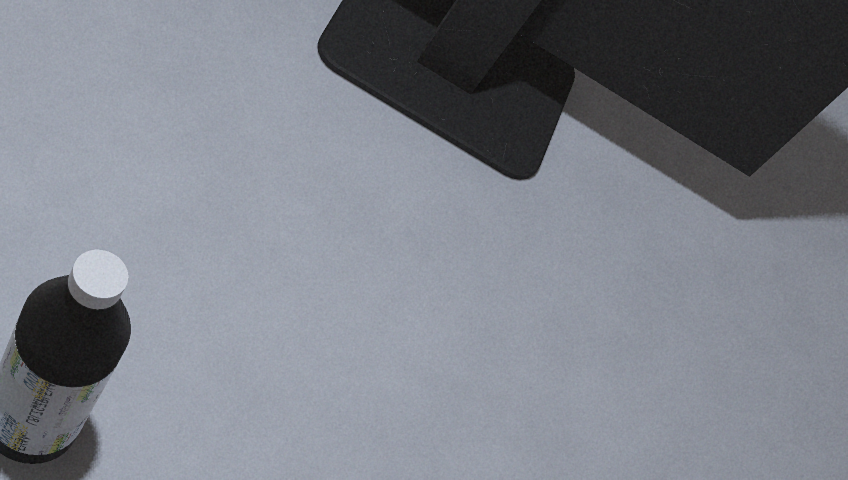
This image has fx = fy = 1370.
Operator: Check: the spot at (x=739, y=71) nearer than 50 centimetres to camera?
Robot: no
Operator: Please estimate how far the bottle at (x=62, y=357) lies from the spot at (x=15, y=109).
Robot: approximately 30.6 centimetres
Operator: Between the spot at (x=658, y=39) and the spot at (x=71, y=441), which is at greater depth?
Robot: the spot at (x=658, y=39)
Operator: Let me know the depth of the bottle at (x=62, y=357).
Robot: approximately 76.5 centimetres
Operator: Between the spot at (x=259, y=329) and the spot at (x=590, y=51), which is nearer the lens?
Robot: the spot at (x=259, y=329)
